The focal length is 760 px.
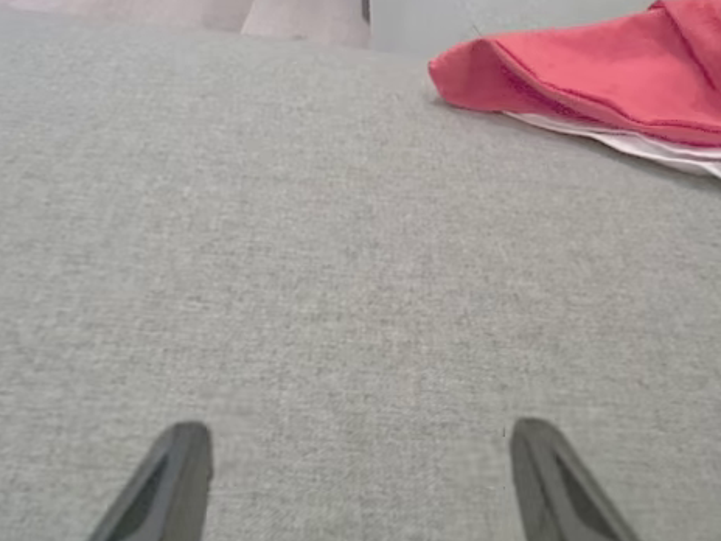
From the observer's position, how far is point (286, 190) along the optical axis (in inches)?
9.82

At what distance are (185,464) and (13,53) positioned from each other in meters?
0.30

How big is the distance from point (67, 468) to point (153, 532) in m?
0.08

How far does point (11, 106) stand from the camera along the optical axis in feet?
0.93

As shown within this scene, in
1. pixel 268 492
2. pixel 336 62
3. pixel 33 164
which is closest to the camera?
pixel 268 492

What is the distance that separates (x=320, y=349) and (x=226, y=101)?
152 mm

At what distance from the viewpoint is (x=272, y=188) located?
9.85 inches

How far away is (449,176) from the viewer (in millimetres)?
272

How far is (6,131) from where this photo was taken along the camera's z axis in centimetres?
26.5

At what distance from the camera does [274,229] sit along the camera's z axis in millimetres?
230

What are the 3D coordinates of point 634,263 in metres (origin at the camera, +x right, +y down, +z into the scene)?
(0.085, -0.002, 0.238)

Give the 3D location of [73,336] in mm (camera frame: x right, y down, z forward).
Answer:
(-69, 16, 183)

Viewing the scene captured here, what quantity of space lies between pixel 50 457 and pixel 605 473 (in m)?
0.12

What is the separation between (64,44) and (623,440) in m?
0.30

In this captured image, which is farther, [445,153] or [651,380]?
[445,153]

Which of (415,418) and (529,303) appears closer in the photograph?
(415,418)

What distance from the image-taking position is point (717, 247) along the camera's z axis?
0.25m

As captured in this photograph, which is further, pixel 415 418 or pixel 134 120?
pixel 134 120

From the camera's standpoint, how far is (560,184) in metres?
0.28

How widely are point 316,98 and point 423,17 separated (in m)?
0.51

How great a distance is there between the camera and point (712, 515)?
0.532 ft

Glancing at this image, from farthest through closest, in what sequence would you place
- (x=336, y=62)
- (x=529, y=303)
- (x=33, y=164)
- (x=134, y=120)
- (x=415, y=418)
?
(x=336, y=62), (x=134, y=120), (x=33, y=164), (x=529, y=303), (x=415, y=418)

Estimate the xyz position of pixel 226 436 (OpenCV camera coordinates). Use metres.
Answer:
(-0.029, 0.036, 0.164)
